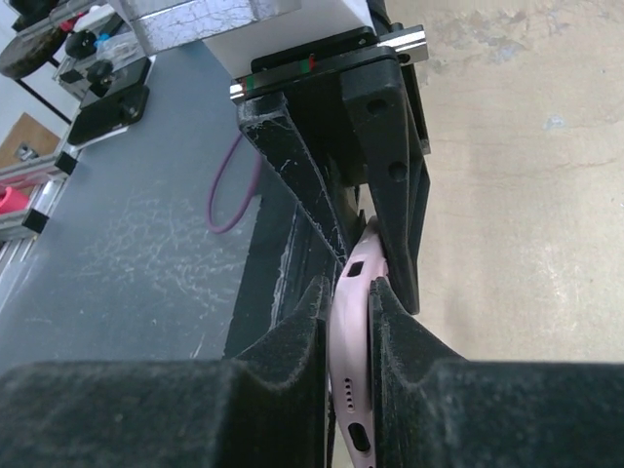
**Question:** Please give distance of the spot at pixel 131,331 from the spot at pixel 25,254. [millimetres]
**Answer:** Straight-line distance, the spot at pixel 131,331 to the spot at pixel 25,254: 305 mm.

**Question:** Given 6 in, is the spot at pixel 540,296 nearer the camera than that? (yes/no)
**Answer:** No

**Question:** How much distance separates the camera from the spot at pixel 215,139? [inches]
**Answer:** The spot at pixel 215,139 appears at a camera distance of 22.2 in.

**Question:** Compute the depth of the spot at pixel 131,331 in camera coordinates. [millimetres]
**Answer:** From the lens, the spot at pixel 131,331 is about 458 mm away.

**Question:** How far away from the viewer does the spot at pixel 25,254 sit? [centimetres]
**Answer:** Measured from the camera, the spot at pixel 25,254 is 65.1 cm away.

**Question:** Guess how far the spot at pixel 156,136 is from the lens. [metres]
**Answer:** The distance between the lens and the spot at pixel 156,136 is 0.641 m.

